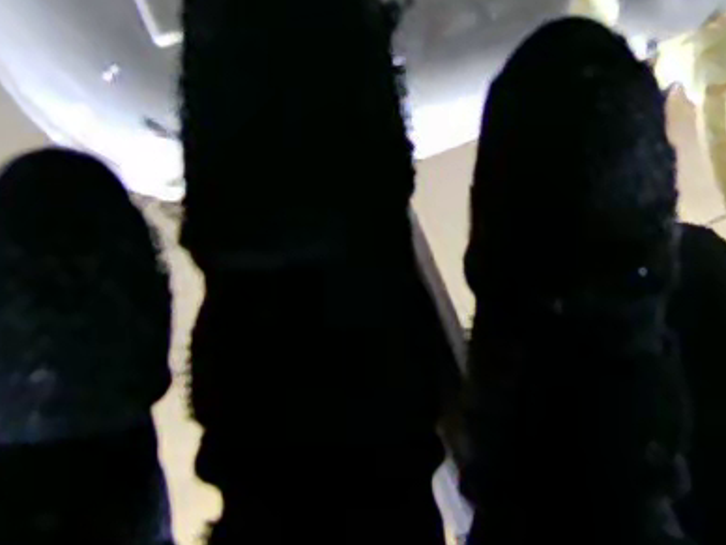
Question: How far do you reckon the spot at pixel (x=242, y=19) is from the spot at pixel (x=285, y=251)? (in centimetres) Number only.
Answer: 2.0

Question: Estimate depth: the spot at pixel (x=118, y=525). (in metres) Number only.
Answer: 0.094

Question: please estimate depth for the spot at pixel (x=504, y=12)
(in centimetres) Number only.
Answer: 14.1

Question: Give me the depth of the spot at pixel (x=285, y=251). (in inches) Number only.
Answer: 3.5

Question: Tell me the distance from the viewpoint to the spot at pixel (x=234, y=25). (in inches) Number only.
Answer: 3.4

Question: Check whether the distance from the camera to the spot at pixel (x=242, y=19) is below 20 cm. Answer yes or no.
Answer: yes

